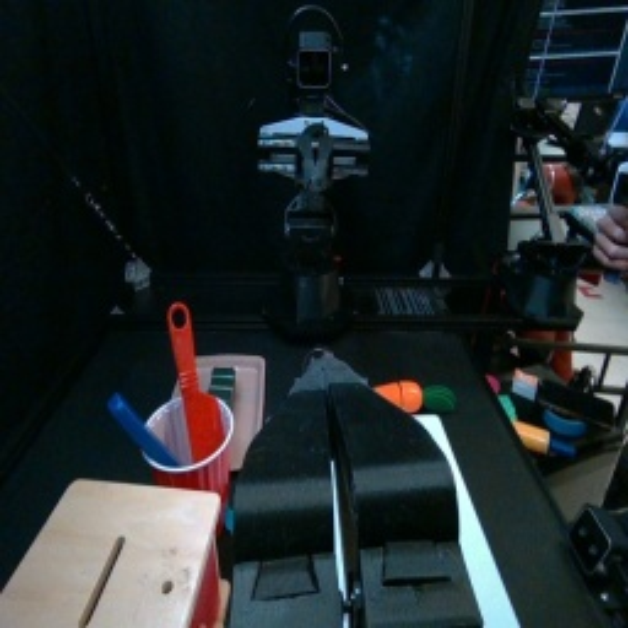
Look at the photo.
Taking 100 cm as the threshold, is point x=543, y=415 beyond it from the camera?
Nope.
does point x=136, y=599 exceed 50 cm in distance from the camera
Nope.
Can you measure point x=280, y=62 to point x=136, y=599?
76.4 cm.
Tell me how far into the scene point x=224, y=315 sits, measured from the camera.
81.5 cm.
